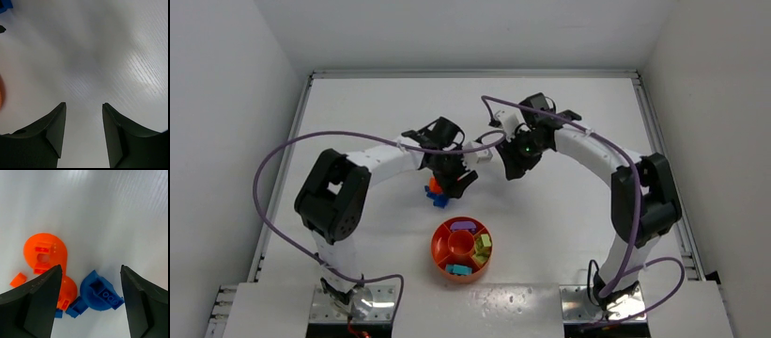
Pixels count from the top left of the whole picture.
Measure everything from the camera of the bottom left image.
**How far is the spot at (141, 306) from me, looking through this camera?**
The camera sees the spot at (141, 306) at a depth of 78 millimeters.

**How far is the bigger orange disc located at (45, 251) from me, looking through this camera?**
The camera sees the bigger orange disc located at (45, 251) at a depth of 161 millimeters.

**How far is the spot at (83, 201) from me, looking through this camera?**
The camera sees the spot at (83, 201) at a depth of 158 millimeters.

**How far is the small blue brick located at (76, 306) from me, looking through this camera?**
The camera sees the small blue brick located at (76, 306) at a depth of 201 millimeters.

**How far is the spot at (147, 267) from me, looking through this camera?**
The camera sees the spot at (147, 267) at a depth of 186 millimeters.

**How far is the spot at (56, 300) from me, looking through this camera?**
The camera sees the spot at (56, 300) at a depth of 136 millimeters.

